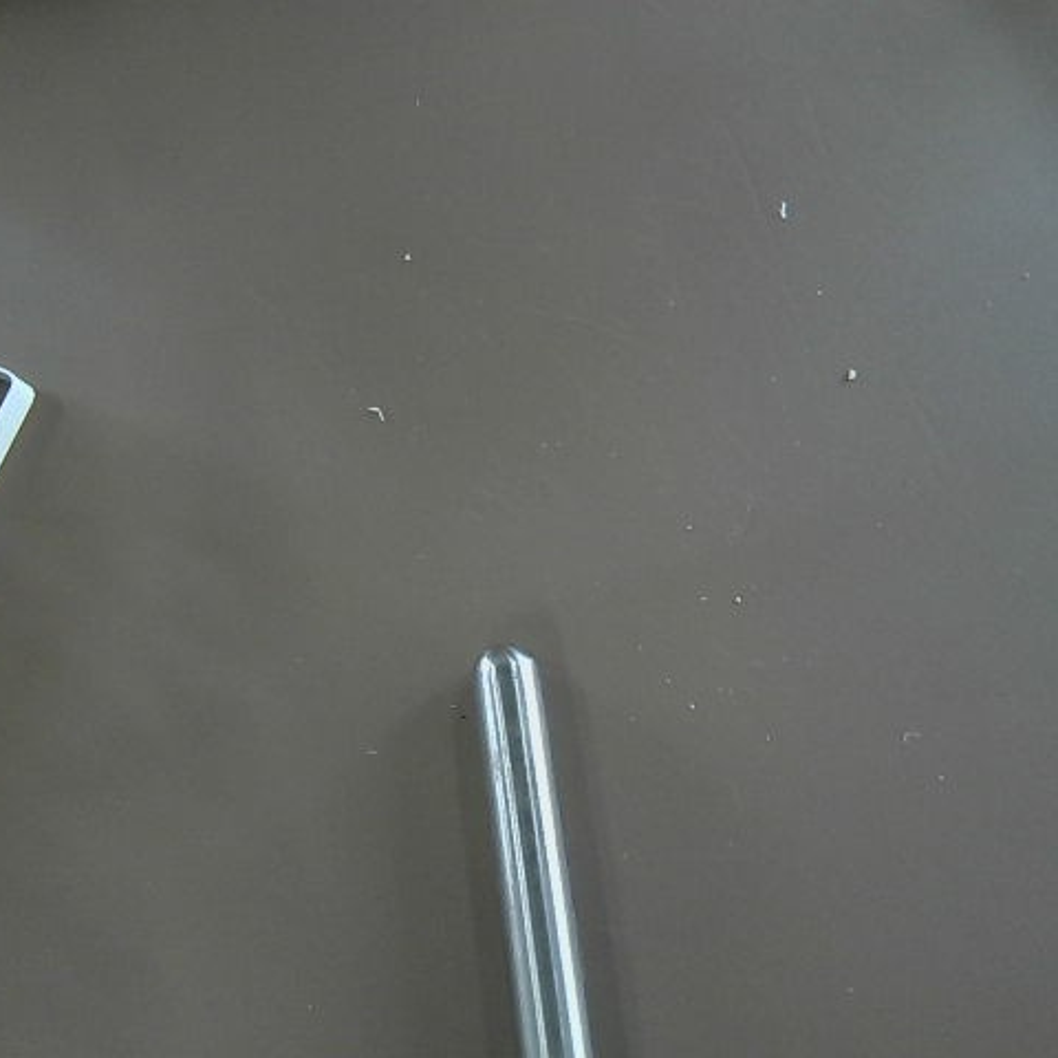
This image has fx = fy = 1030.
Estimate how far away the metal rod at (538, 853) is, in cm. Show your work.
True span ≈ 2.1 cm
Endpoints: (500, 858), (563, 850)
Apparent span = √((563 - 500)² + (858 - 850)²) = 64 px
Distance = focal length × true span / apparent span = 1030 × 2.1 / 64 = 33.8 cm
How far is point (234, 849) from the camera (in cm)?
34.6
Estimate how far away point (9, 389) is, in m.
0.37
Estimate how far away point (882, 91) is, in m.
0.41
